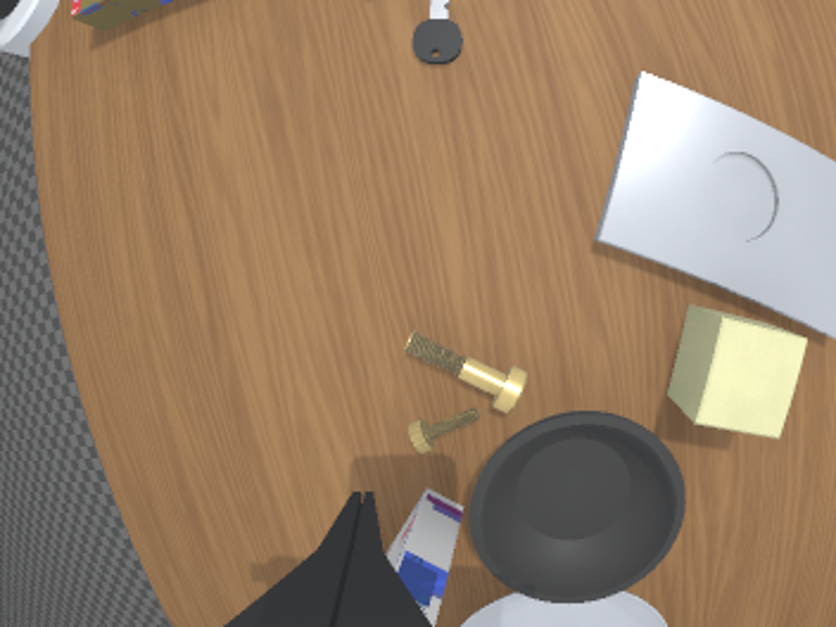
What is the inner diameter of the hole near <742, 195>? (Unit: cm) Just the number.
3.7
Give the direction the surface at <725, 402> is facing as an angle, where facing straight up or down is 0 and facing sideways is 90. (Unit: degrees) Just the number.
0
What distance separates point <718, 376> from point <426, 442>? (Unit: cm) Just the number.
12.2
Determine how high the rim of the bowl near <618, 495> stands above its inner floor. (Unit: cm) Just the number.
2.5
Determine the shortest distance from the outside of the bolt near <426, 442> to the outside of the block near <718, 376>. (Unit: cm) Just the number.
8.4
